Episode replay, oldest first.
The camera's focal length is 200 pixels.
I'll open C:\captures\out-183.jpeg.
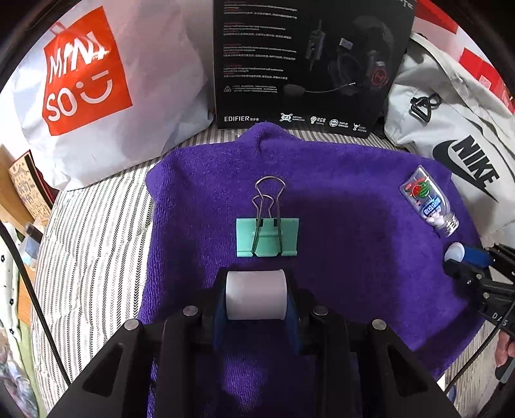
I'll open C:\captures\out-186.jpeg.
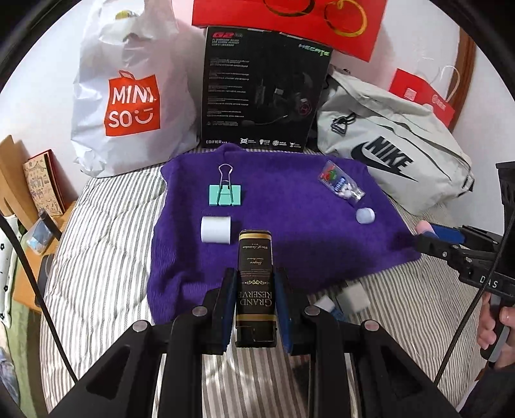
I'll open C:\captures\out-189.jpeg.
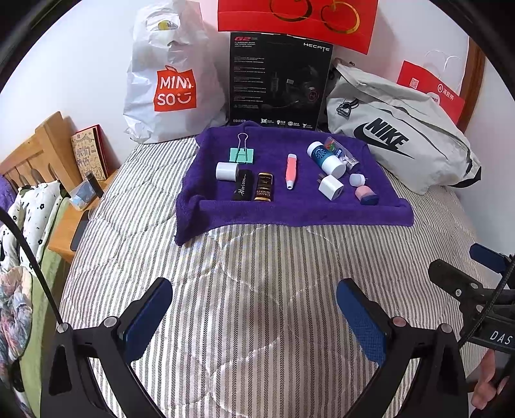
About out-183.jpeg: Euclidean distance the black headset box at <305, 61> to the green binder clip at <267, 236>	17 cm
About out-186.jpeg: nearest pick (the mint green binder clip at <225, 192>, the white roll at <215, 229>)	the white roll
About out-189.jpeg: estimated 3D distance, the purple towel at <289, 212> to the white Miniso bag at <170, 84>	31 cm
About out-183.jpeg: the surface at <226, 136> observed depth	21 cm
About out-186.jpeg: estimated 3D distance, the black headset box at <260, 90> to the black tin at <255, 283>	30 cm
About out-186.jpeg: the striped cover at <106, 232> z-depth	21 cm
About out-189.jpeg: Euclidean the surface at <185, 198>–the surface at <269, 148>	21 cm
